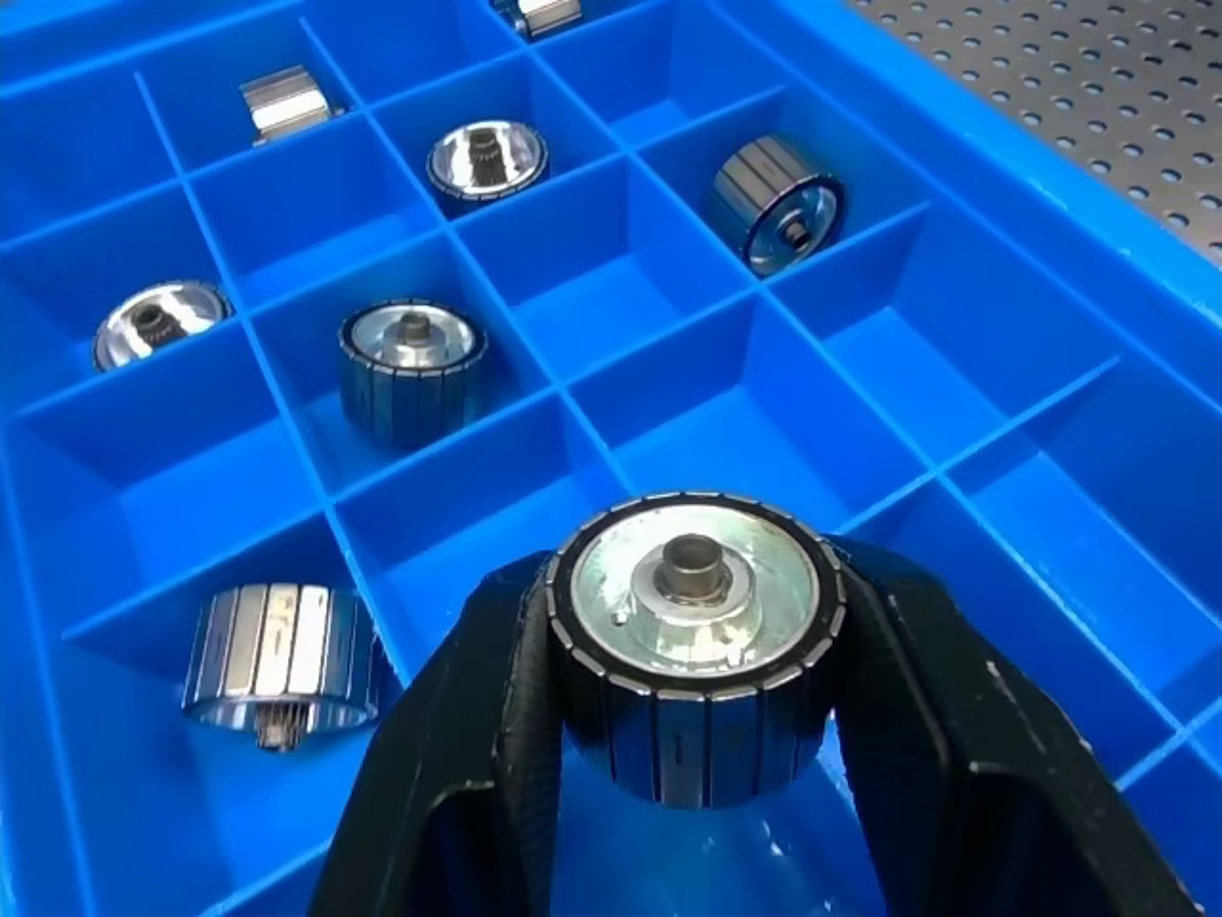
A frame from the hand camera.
In this picture, the metal roller @ <694, 602> is positioned, with respect to the blue tray @ <978, 390>, to the left.
Distance to the camera of the blue tray @ <978, 390>, compared with the metal roller @ <694, 602>: farther.
Vertical direction of the metal roller @ <694, 602> from the blue tray @ <978, 390> in the frame: down
